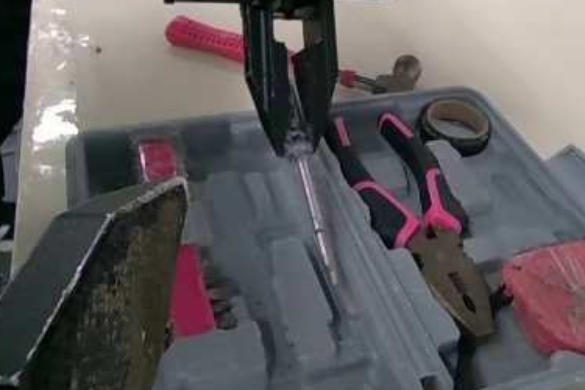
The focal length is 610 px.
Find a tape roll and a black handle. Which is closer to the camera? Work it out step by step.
Tape roll: pixel (443, 111), depth ≈ 35.9 cm
Black handle: pixel (443, 212), depth ≈ 29.3 cm
Compare the depths: 29.3 < 35.9
Closer to the camera: black handle
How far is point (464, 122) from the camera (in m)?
0.36
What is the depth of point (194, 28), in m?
0.42
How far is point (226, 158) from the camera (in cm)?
32.3
